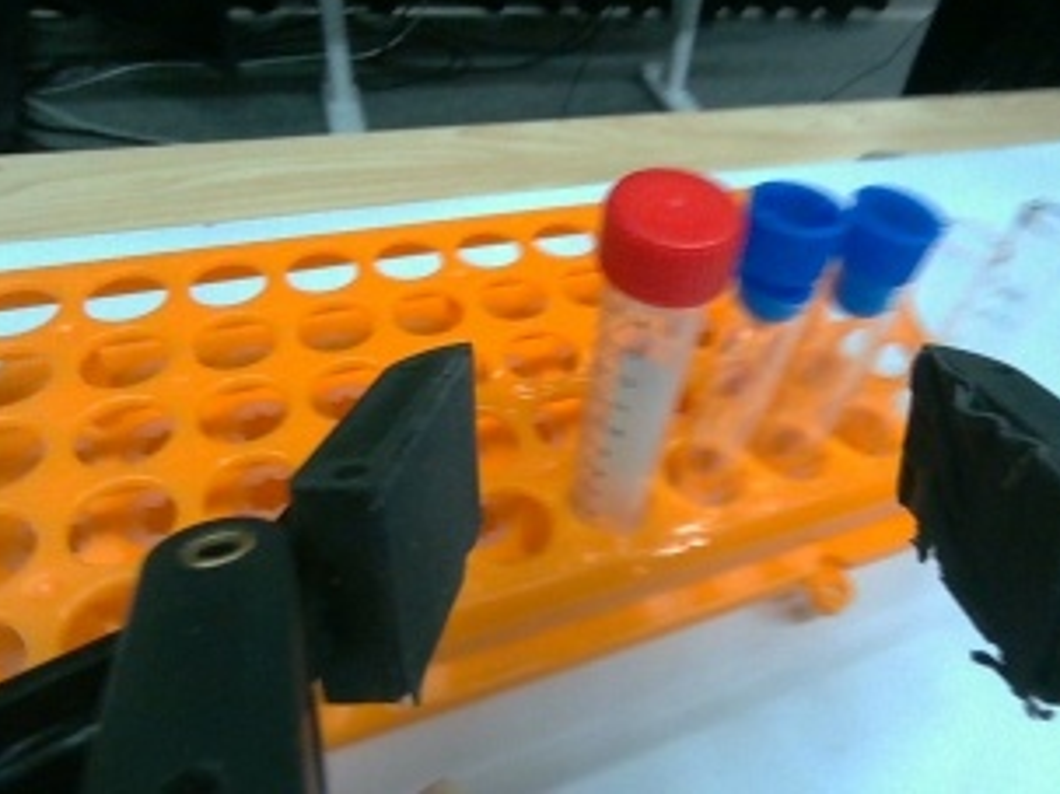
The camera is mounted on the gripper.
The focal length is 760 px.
Query: Camera distance of the red screw cap?
Result: Approx. 4.3 inches.
Query: Camera distance of the orange rack?
Result: Approx. 6.4 inches.
Query: How wide is the red screw cap, so I know how far to open the claw?
Result: Approx. 0.8 inches.
